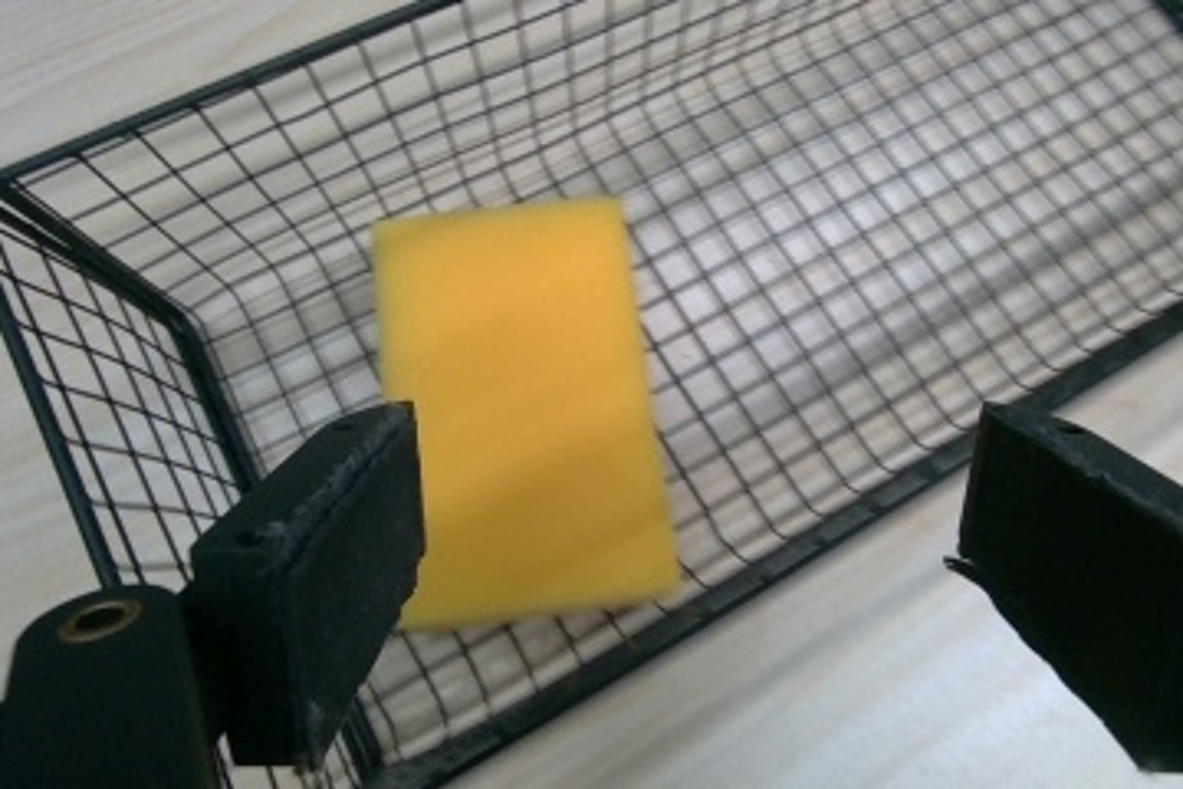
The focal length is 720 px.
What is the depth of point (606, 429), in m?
0.180
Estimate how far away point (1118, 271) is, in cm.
23.5
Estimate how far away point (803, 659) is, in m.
0.199
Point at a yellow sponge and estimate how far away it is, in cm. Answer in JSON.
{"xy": [510, 356], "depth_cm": 18.4}
